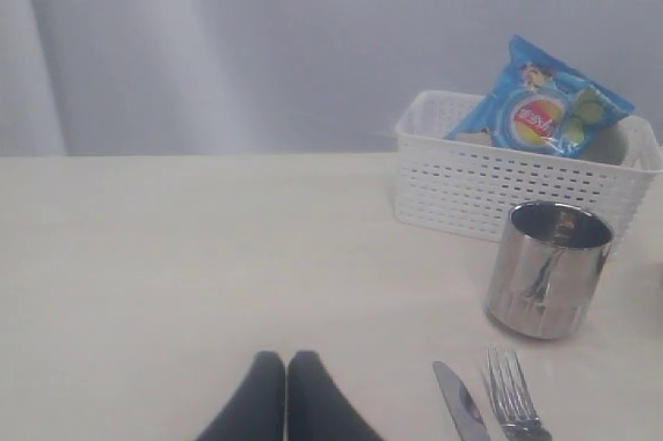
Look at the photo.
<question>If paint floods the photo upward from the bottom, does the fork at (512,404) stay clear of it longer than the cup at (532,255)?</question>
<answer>no</answer>
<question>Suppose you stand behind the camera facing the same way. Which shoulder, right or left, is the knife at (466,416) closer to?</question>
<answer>right</answer>
